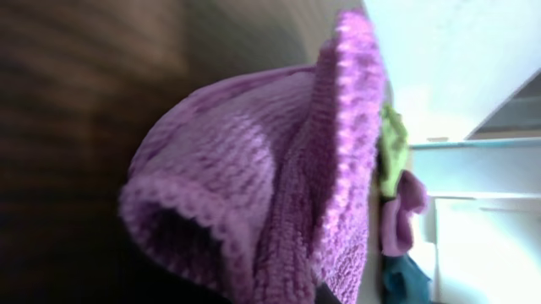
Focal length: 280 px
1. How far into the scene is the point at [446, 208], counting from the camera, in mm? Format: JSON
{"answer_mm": 2994}
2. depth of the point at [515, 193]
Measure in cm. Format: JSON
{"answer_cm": 263}
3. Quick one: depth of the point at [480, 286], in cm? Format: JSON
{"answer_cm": 274}
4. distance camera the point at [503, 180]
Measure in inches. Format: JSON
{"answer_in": 106}
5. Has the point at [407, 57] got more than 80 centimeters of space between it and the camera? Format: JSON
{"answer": false}
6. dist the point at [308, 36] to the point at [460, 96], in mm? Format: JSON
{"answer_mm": 938}
